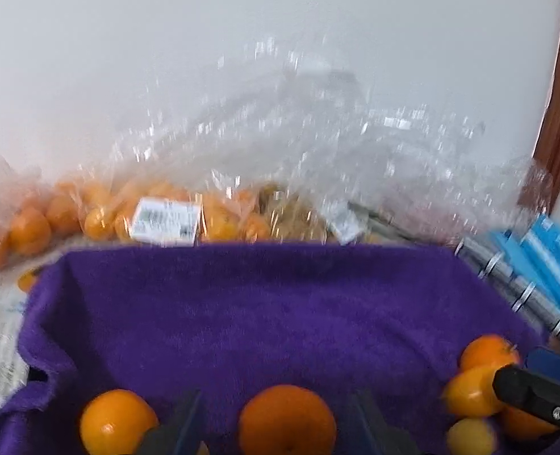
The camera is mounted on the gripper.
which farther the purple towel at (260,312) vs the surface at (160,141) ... surface at (160,141)
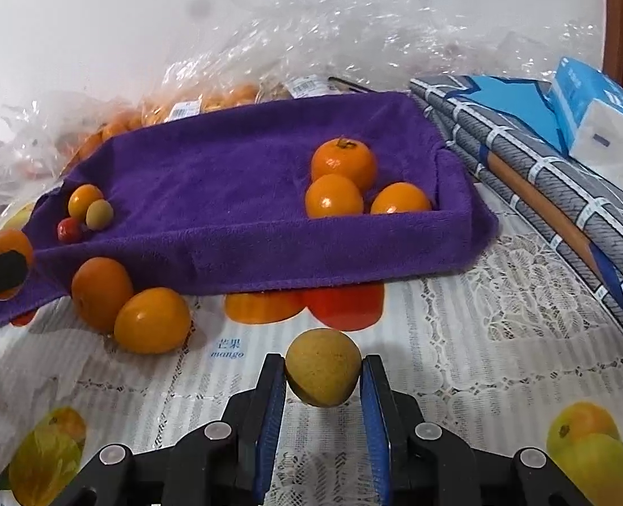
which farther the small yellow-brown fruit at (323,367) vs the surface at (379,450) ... small yellow-brown fruit at (323,367)
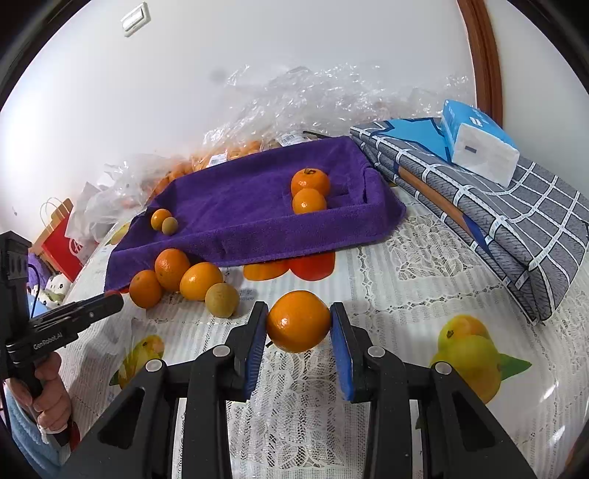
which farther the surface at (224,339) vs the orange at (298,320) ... surface at (224,339)
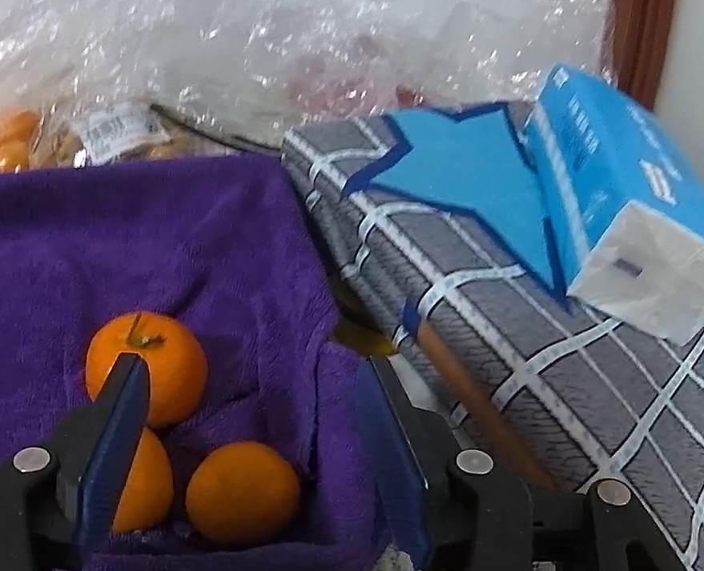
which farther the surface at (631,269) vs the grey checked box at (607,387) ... surface at (631,269)
